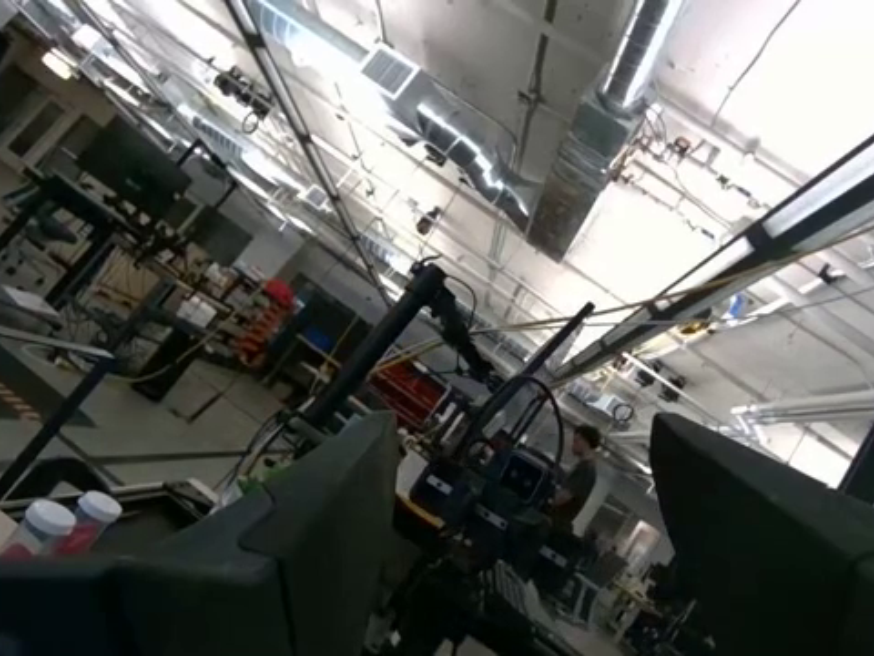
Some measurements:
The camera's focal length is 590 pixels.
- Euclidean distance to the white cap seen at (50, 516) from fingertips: 36.5 centimeters
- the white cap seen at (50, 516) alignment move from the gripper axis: left by 26.3 centimeters, down by 16.6 centimeters
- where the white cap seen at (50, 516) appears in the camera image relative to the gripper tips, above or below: below
